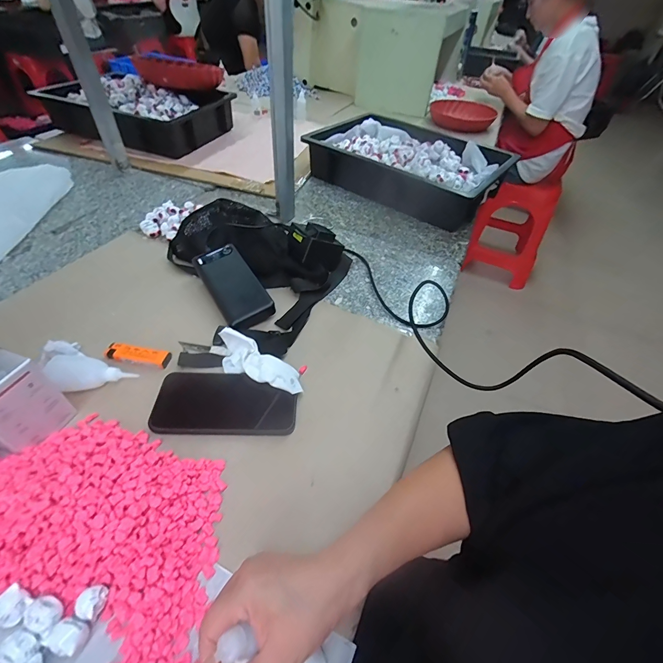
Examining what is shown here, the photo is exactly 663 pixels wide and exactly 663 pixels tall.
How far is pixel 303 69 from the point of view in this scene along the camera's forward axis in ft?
4.793

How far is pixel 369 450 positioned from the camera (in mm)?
392

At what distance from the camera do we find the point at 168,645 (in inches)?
10.20

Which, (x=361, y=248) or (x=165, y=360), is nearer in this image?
(x=165, y=360)

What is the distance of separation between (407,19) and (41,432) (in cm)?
151.8

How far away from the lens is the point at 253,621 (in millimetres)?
224

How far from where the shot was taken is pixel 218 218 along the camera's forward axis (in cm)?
58.4

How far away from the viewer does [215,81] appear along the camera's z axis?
3.097 feet

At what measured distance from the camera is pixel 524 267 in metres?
1.780

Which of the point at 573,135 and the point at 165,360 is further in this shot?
the point at 573,135

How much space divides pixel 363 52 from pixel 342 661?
5.897 feet

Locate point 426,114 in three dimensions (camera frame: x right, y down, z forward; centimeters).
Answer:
(37.3, -85.4, 131.9)

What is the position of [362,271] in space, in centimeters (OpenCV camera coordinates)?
(5.6, -10.9, 61.2)

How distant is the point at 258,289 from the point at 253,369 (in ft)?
0.453

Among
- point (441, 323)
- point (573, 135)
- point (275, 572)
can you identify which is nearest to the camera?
point (275, 572)

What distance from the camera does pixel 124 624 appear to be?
10.46 inches

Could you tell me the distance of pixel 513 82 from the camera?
4.718 feet

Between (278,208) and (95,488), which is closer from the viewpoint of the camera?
(95,488)

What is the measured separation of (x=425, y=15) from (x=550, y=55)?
53.7cm

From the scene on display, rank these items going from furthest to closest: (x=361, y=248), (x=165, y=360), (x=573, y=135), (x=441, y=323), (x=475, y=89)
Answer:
(x=475, y=89) > (x=573, y=135) > (x=361, y=248) > (x=441, y=323) > (x=165, y=360)

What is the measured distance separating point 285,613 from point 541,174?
181.4cm

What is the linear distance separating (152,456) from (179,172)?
747 mm

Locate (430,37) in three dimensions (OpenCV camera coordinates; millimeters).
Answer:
(328, -977, 1117)
